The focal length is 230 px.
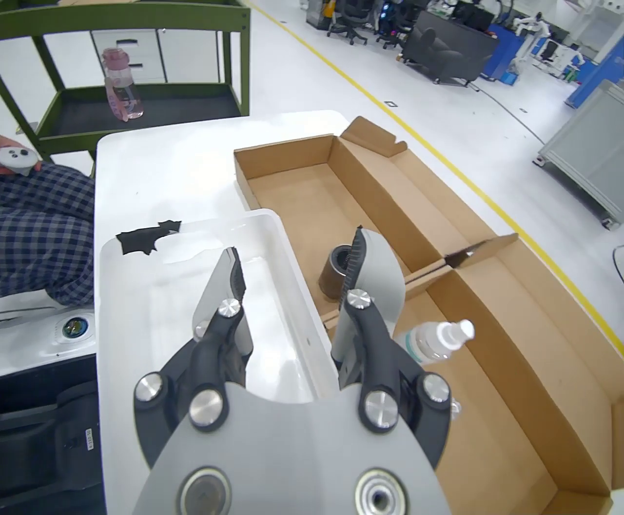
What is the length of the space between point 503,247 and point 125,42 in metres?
2.158

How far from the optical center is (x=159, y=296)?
1.027 feet

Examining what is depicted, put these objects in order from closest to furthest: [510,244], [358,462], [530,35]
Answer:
[358,462], [510,244], [530,35]

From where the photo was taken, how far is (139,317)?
0.293m

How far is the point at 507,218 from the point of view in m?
1.475

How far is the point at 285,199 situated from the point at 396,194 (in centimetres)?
20.1

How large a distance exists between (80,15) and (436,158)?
1.997 m

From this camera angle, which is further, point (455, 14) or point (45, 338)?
point (455, 14)

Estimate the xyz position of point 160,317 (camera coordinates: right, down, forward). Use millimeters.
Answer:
(-184, 90, 300)

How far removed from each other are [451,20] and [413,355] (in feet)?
12.484

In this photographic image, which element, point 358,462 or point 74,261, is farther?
point 74,261

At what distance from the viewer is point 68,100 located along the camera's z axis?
31.47 inches

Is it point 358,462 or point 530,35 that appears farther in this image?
point 530,35

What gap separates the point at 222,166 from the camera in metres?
0.472

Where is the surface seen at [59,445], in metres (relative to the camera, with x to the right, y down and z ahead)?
(-0.510, 0.416, 0.430)

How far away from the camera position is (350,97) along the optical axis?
2084mm

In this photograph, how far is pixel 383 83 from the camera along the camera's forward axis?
242.0 centimetres

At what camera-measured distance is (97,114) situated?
0.787 m

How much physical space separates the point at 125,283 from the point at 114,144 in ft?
1.190

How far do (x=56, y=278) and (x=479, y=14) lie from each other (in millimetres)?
4108

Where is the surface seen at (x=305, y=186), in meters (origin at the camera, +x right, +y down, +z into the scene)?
(0.006, -0.124, 0.464)

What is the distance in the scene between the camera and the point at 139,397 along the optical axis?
0.211ft

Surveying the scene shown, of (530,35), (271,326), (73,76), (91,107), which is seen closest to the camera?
(271,326)
